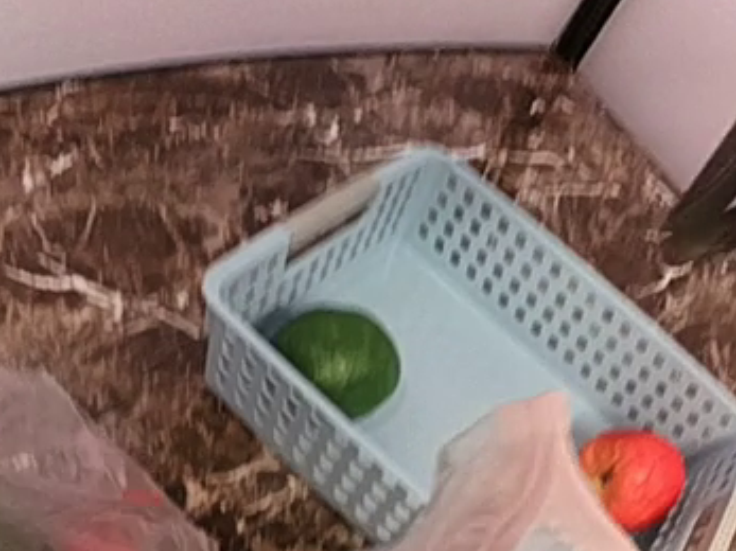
Tell me if the spot at pixel (342, 193) is farther away than the spot at pixel (325, 450). Yes or no?
Yes
For the spot at pixel (128, 361) and the spot at pixel (348, 15), whose distance to the camera is larger?
I think the spot at pixel (348, 15).
Let me know the depth of the spot at pixel (671, 28). In centimetres, please.
It's roughly 79 centimeters from the lens.
